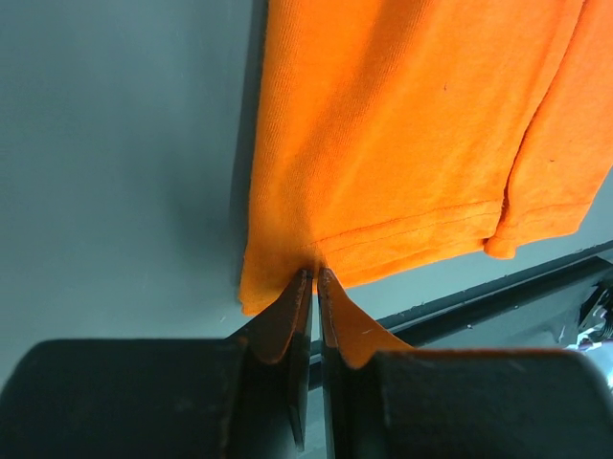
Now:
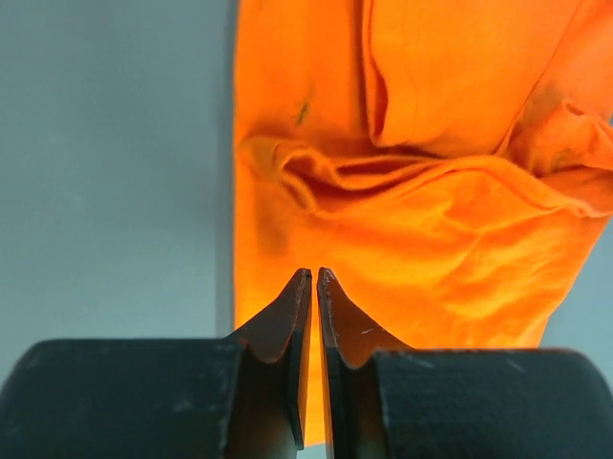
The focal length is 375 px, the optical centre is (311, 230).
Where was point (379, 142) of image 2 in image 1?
moved
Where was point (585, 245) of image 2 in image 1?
out of view
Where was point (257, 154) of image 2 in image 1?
moved
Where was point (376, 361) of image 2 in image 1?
on the gripper
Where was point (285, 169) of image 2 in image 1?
moved
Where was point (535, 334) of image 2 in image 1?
out of view
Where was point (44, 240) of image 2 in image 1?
out of view
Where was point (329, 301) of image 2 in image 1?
on the gripper
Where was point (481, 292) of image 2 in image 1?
out of view
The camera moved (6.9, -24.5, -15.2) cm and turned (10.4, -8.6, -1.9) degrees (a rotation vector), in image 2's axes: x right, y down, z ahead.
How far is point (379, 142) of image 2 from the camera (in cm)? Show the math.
In image 1: it moved, so can't triangulate
Depth by eye: about 14.9 cm
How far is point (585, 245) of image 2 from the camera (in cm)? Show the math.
In image 1: out of view, so can't triangulate
Depth by eye: about 21.9 cm
